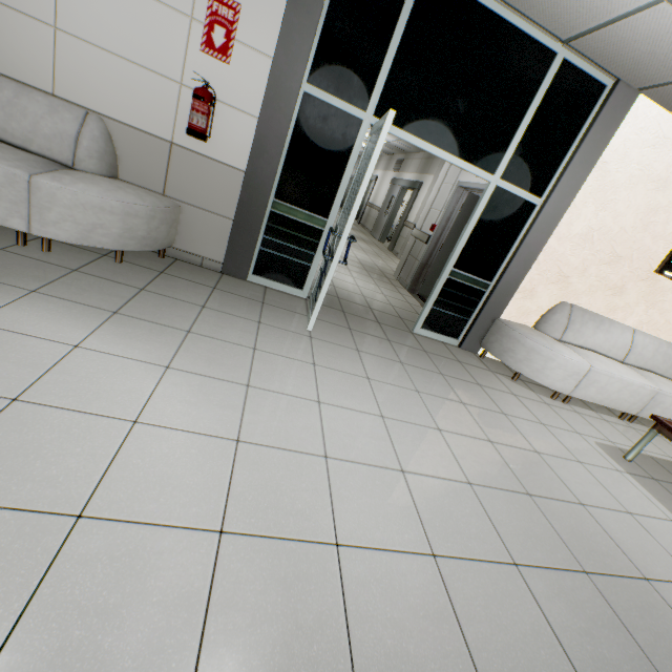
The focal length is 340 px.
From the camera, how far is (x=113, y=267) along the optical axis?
9.84 feet

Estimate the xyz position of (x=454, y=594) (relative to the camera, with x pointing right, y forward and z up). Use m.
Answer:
(0.52, 1.47, -1.13)

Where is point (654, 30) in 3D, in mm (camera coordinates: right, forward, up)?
(2542, 2680, 2433)

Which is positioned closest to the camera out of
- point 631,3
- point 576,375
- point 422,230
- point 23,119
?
point 631,3

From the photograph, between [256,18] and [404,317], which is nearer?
[256,18]

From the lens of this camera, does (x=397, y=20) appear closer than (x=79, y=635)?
No

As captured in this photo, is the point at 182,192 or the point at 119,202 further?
the point at 182,192

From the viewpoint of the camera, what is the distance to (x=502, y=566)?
1702 mm

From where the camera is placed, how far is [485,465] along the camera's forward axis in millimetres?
2430

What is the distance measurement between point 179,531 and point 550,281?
4.89m

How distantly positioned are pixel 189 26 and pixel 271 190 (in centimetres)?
143

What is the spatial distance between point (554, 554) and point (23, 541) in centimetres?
247

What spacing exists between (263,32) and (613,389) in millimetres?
5444

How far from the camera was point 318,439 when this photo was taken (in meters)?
2.02

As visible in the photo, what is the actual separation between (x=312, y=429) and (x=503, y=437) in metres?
1.82

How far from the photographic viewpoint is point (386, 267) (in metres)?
8.52

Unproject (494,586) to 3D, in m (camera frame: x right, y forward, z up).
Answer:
(0.74, 1.58, -1.18)

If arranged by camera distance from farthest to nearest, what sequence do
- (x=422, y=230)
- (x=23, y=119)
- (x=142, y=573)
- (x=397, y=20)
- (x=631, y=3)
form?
(x=422, y=230)
(x=397, y=20)
(x=23, y=119)
(x=631, y=3)
(x=142, y=573)

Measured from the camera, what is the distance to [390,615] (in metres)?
1.30

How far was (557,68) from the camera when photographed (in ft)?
11.1

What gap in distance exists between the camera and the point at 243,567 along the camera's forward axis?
1.26 m

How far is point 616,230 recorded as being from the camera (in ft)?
13.9

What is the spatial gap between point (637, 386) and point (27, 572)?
18.8ft
